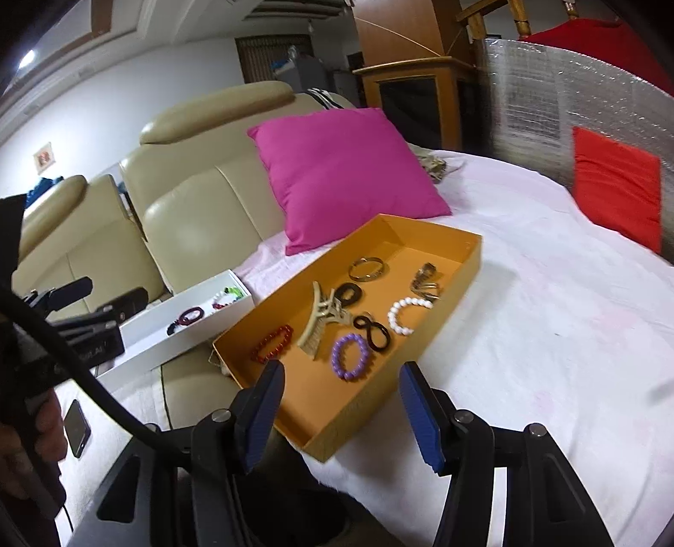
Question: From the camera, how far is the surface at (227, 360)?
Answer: 0.325m.

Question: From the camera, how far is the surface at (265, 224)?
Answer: 0.594m.

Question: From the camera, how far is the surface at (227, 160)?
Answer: 0.617m.

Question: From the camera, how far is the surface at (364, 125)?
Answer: 0.577m.

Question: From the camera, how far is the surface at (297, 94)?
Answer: 0.838m.

